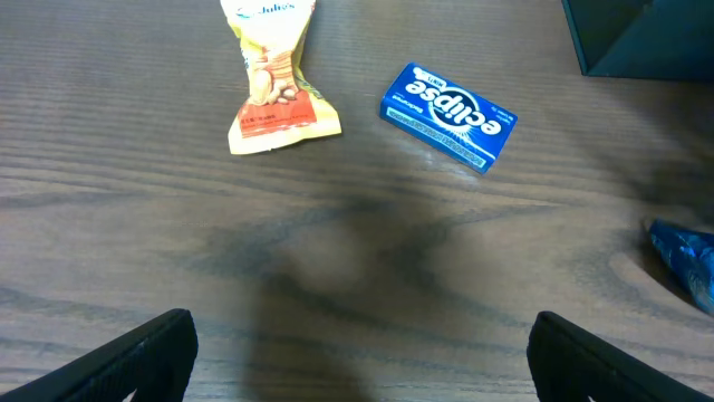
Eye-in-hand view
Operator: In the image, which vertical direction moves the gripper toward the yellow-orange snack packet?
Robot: Up.
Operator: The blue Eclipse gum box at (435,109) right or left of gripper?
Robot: Right.
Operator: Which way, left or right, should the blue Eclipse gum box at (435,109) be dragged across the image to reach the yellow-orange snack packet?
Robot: Left.
